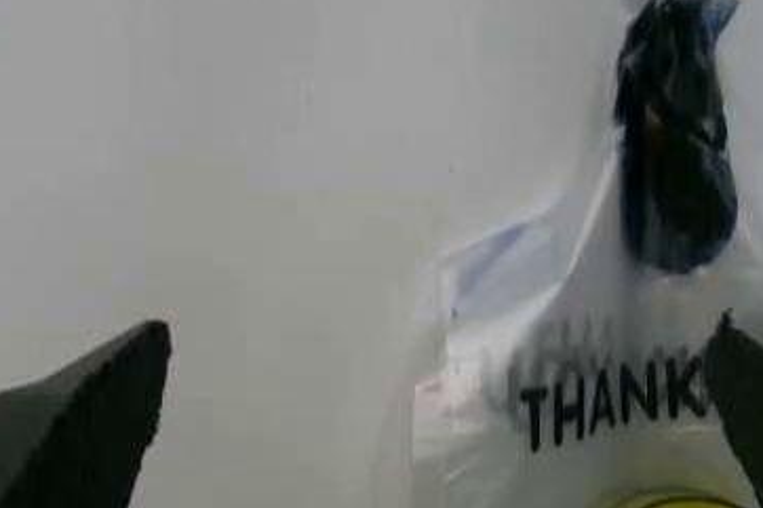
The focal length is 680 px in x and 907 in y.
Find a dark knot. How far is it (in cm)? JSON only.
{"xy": [671, 131], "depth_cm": 39.7}
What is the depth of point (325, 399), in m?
0.417
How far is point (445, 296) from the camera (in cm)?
41.3
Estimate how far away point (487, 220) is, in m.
0.422
